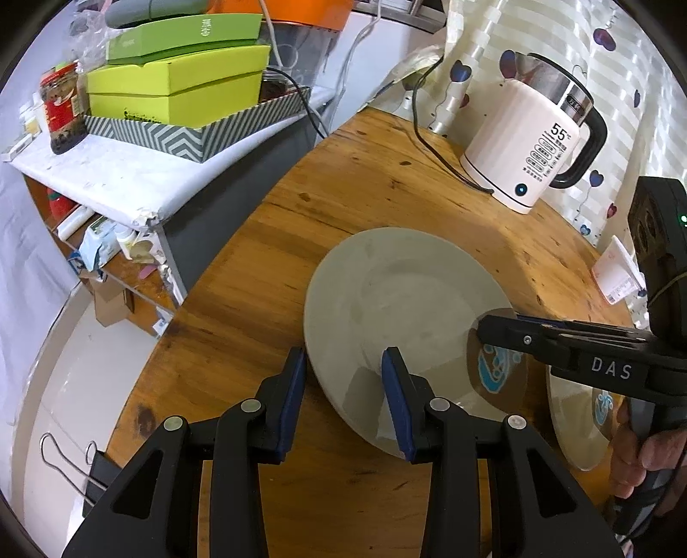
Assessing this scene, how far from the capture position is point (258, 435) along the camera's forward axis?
67 millimetres

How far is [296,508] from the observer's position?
0.286 ft

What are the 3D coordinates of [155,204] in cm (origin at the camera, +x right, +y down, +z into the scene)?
(-14.7, -6.5, 16.2)

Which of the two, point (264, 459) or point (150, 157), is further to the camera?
point (150, 157)

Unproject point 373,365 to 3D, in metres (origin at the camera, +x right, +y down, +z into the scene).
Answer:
(0.016, 0.038, 0.124)

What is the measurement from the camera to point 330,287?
0.441 ft

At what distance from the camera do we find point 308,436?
10.9 cm

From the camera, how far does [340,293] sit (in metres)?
0.135

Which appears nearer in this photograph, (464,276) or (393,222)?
(464,276)

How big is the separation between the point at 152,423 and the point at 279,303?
0.097m

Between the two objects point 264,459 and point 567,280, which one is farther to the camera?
point 567,280

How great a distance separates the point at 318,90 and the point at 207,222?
36.2 centimetres

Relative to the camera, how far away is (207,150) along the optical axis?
19.6 cm

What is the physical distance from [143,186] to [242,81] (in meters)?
0.166

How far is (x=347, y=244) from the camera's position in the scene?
0.153 m

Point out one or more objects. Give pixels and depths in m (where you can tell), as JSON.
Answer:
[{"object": "white packet", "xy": [614, 274]}, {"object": "white electric kettle", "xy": [532, 159], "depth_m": 0.251}, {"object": "grey-green plate", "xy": [386, 301], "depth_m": 0.148}]

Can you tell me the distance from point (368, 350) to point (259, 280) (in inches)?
2.90

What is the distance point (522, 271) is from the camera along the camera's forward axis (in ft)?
0.759
